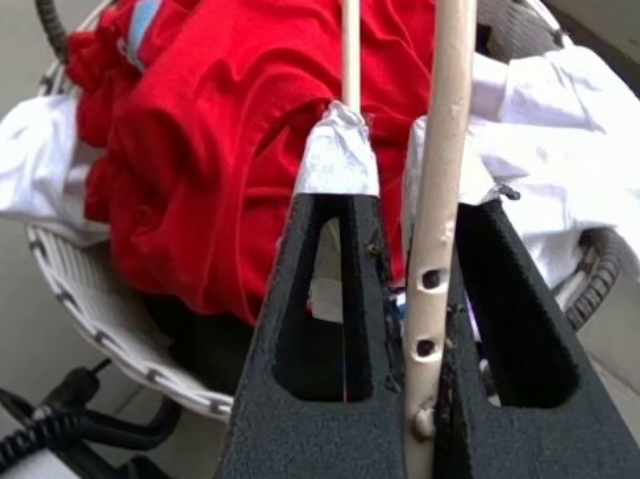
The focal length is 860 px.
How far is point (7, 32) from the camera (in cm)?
96.8
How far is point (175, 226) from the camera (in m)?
0.454
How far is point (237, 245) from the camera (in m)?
0.464
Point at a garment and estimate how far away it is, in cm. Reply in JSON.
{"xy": [198, 120], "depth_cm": 43.5}
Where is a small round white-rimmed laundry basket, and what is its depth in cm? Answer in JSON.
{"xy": [109, 313], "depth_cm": 55.3}
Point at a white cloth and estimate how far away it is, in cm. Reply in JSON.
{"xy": [28, 173], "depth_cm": 54.3}
